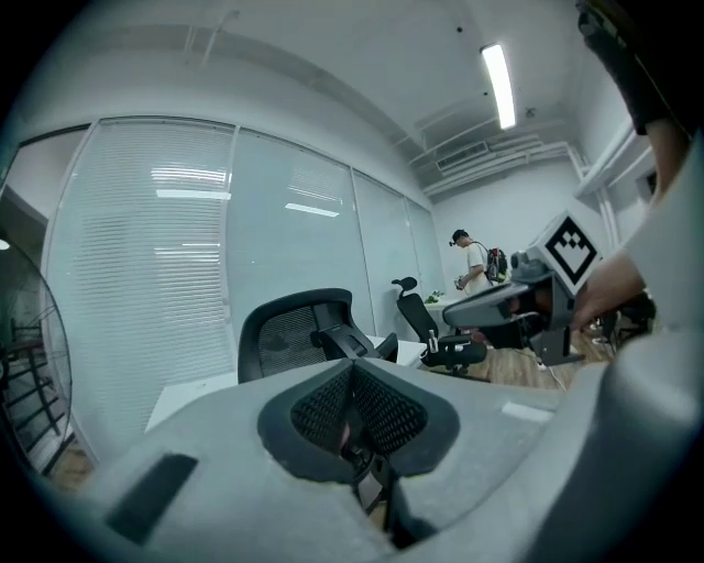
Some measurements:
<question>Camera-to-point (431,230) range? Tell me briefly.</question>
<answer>Roughly 2.69 metres.</answer>
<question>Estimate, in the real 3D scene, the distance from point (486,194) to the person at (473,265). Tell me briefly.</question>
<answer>They're about 1.59 metres apart.</answer>
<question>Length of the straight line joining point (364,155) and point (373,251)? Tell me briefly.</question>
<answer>Just about 1.14 metres.</answer>
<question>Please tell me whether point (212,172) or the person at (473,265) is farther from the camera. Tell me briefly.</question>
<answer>The person at (473,265) is farther.</answer>
